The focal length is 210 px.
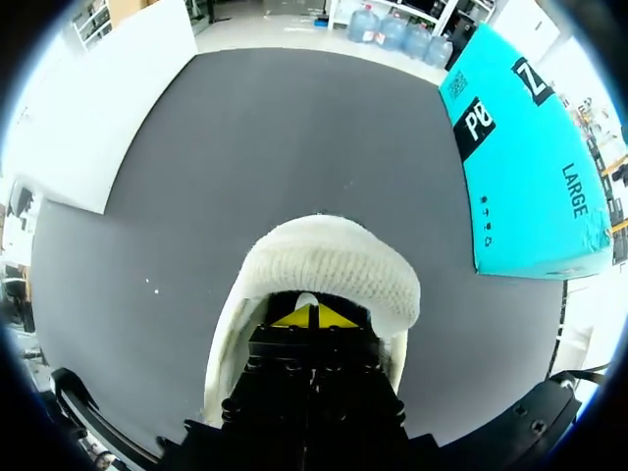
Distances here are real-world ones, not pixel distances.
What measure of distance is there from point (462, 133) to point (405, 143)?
89mm

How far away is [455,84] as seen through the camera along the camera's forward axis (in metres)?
0.182

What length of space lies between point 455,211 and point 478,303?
0.328 feet

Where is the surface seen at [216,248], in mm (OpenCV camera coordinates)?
(-78, 14, 150)

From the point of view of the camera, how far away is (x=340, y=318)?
97 mm

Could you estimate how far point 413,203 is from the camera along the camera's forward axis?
17.4 cm

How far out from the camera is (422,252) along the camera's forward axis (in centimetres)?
16.3

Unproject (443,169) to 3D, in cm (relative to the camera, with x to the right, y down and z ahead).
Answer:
(13.8, -6.7, 18.8)

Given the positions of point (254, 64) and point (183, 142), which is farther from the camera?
point (254, 64)

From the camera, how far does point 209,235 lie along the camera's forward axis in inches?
5.98

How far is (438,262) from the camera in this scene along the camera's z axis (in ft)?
0.532

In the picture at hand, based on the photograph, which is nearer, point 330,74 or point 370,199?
point 370,199

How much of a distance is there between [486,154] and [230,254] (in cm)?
26.1

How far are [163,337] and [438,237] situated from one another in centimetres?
26.2

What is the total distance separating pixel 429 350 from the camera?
5.59 inches

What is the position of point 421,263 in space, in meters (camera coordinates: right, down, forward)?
(0.090, 0.027, 0.160)

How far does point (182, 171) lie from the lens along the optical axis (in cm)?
16.4

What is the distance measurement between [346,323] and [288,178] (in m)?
0.123

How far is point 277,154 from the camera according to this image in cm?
17.4

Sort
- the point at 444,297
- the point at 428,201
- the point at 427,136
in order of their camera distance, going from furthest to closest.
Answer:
the point at 427,136
the point at 428,201
the point at 444,297

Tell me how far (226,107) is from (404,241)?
0.229 meters

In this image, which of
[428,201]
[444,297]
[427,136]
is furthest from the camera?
[427,136]

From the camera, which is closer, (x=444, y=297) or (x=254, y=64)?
(x=444, y=297)
